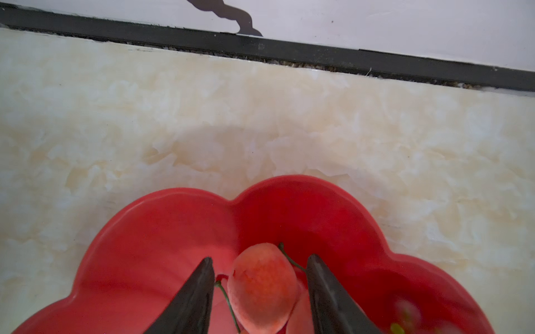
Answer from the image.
[request] Give the 3D coordinates of the peach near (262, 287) relative to the camera origin, in metres, with the axis convention x right, y down, z forward.
[reply] (0.001, 0.065, 0.102)
